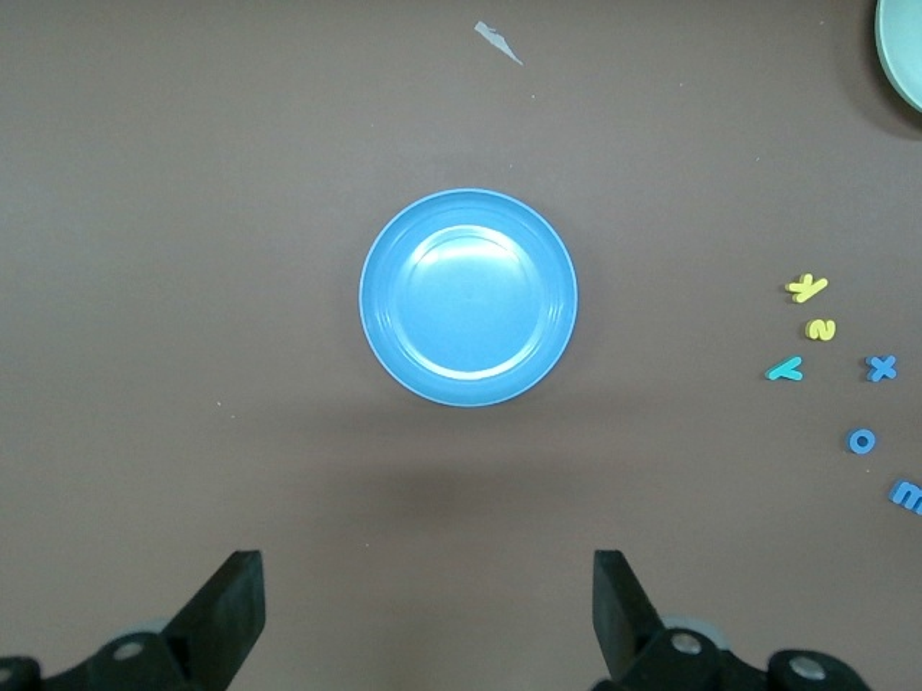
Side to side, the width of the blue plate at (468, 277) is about 198 millimeters.
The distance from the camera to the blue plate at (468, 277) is 520 millimeters.
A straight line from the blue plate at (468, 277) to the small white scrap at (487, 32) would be 221 millimeters long.
